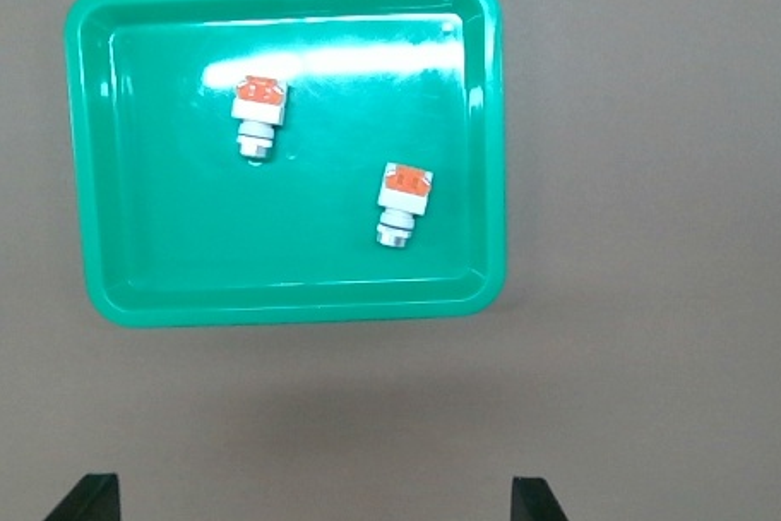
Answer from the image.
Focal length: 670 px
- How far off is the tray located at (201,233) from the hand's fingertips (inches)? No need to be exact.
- It's 16 in.
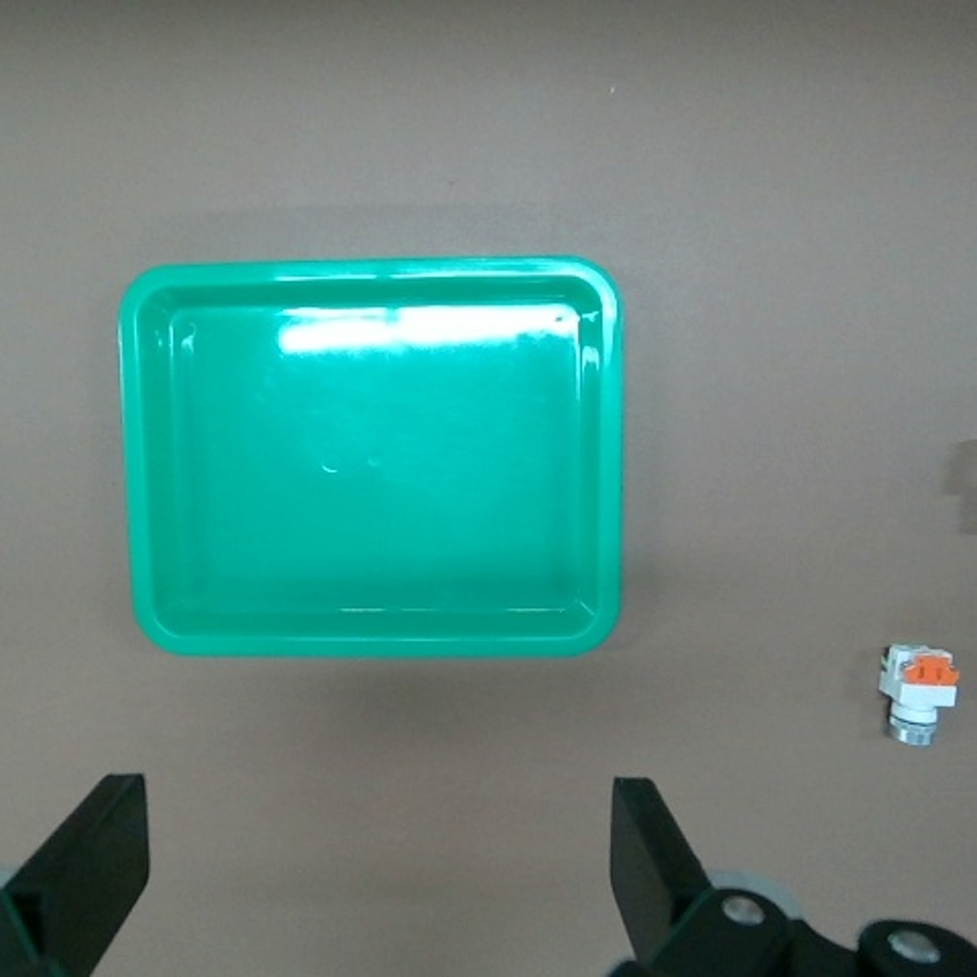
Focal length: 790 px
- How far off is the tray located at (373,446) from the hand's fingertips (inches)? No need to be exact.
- It's 16 in.
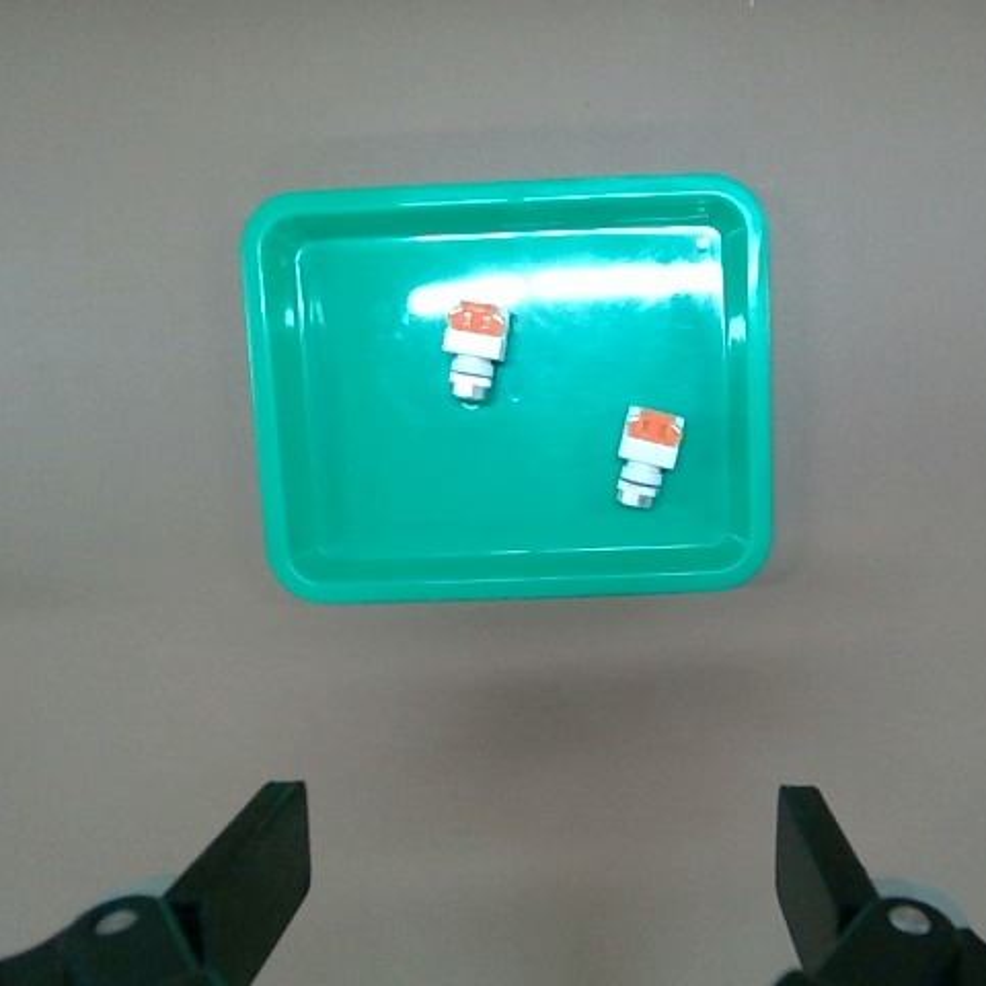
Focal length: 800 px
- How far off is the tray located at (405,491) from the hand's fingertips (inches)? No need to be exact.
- It's 16 in.
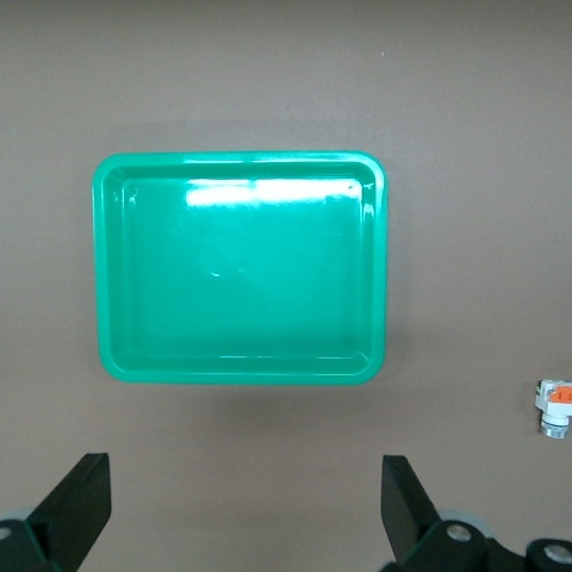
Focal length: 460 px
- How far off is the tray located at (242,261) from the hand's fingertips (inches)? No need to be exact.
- It's 16 in.
